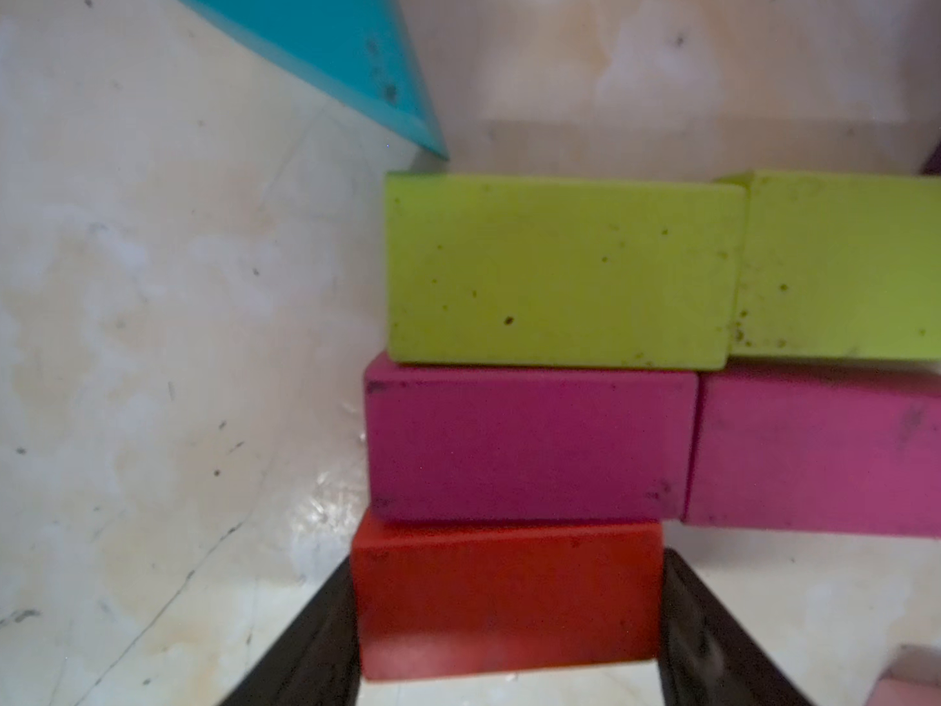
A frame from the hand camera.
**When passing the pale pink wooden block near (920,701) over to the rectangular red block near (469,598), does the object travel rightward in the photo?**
no

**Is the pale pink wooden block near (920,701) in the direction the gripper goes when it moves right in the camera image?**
yes

